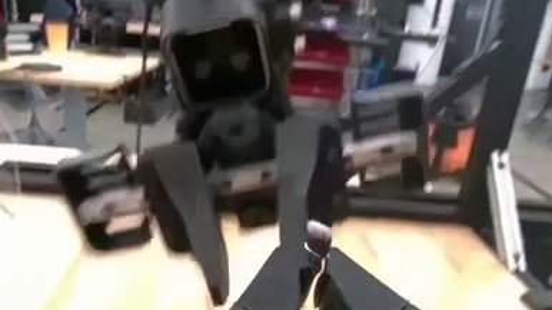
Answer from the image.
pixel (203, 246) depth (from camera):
18.0 centimeters
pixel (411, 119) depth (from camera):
22.7 centimeters
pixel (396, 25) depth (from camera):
389.9 centimeters
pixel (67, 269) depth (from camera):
43.5 centimeters
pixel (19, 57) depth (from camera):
189.3 centimeters
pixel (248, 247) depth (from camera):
51.6 centimeters
